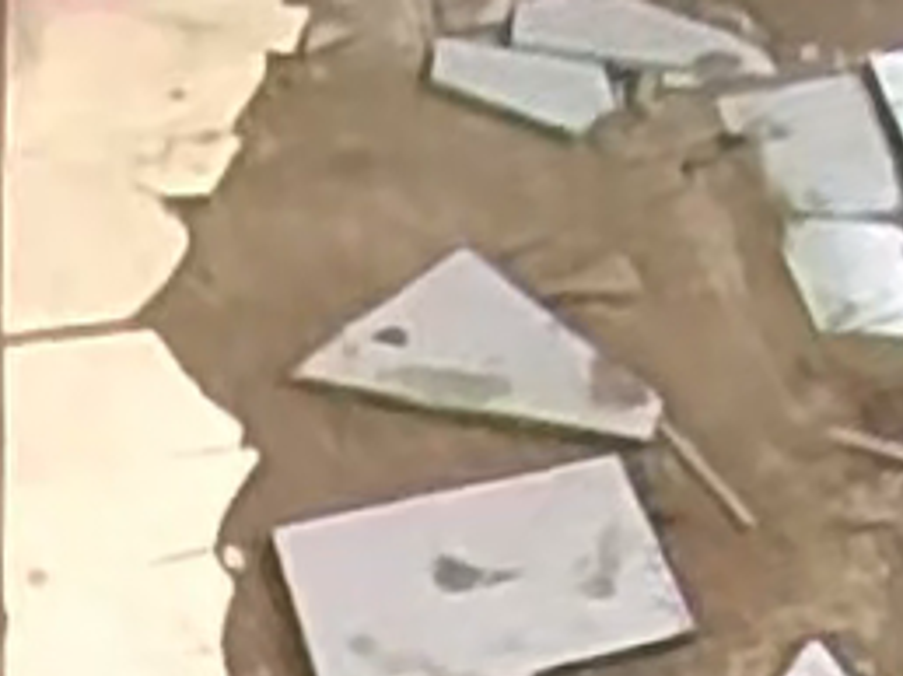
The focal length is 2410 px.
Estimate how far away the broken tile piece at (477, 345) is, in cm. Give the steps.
Edges: (298, 364), (661, 420)
True size ≈ 20.2 cm
Size in pixels = √((661 − 298)² + (420 − 364)²) = 367 px
Distance from the camera = focal length × true size / size in pixels = 2410 × 20.2 / 367 = 132.6 cm
